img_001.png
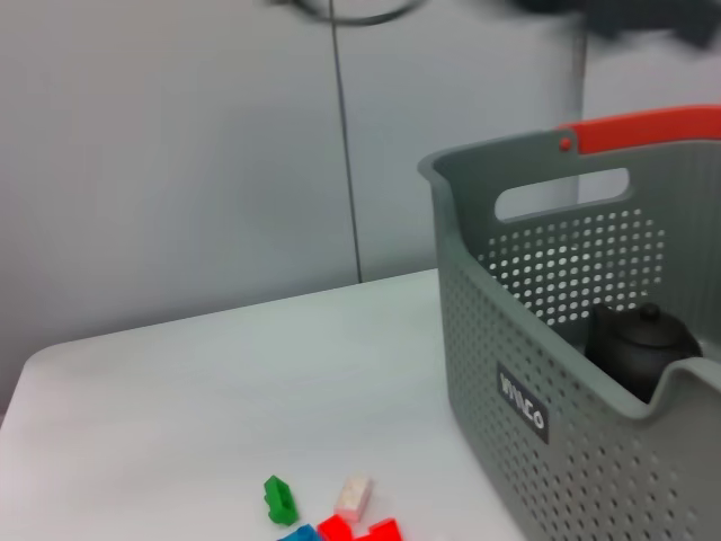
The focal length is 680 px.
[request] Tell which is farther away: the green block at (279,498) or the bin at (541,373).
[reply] the green block
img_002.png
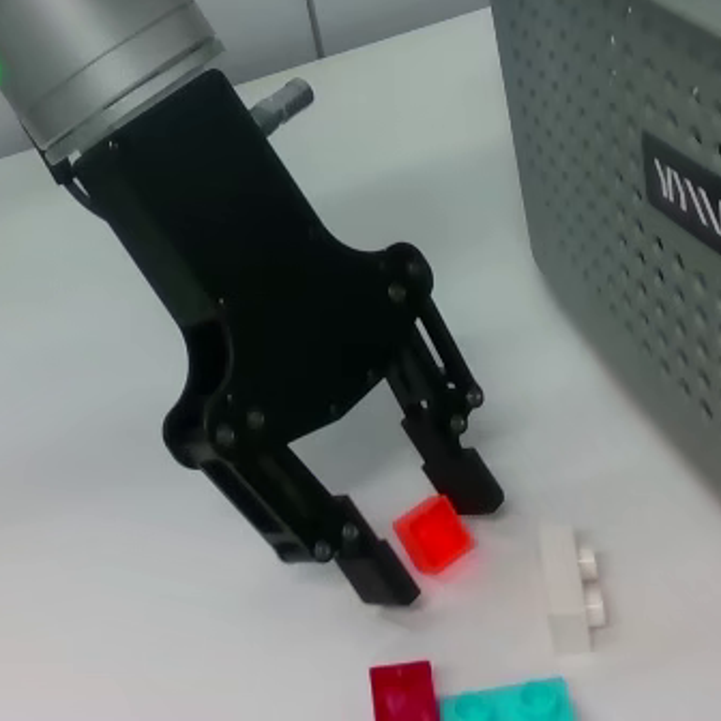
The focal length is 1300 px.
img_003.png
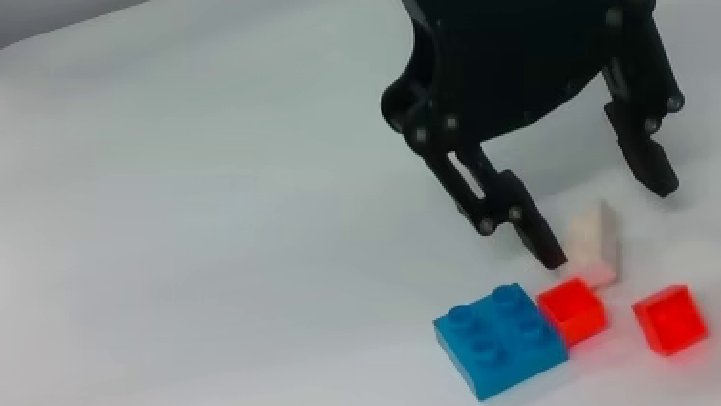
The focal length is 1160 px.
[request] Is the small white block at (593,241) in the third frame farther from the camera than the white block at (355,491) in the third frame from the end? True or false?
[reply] false
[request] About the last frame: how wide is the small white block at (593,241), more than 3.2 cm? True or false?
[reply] false
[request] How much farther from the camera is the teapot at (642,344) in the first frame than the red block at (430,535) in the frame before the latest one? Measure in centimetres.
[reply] 12.6 cm
